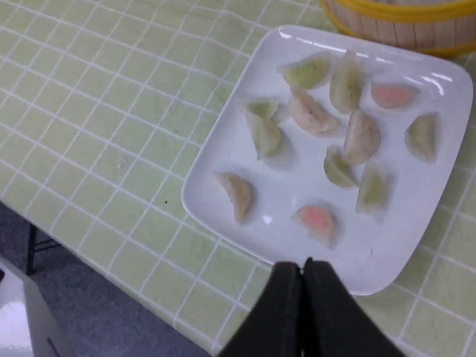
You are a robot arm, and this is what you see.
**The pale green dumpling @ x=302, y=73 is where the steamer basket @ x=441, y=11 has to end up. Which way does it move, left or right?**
left

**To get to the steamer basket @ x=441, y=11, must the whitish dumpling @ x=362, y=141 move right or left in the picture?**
right

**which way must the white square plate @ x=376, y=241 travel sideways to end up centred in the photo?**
left

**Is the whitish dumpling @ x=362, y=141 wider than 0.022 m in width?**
Yes

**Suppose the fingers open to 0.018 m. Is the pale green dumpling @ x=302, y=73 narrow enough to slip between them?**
No

